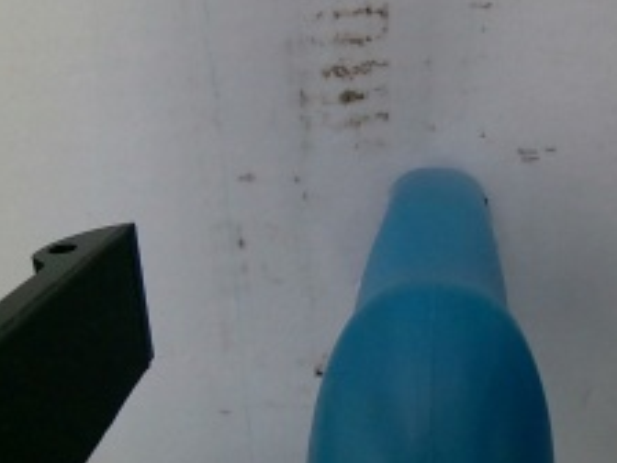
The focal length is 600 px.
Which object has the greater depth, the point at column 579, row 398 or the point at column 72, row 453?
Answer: point at column 579, row 398
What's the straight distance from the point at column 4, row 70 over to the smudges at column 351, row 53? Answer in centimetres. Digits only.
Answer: 15.9
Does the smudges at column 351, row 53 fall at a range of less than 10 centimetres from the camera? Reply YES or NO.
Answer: NO
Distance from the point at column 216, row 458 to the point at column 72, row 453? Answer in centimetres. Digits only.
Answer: 26.0
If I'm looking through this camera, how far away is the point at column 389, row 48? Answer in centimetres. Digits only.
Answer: 24.9
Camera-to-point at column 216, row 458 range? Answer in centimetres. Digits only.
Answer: 32.5
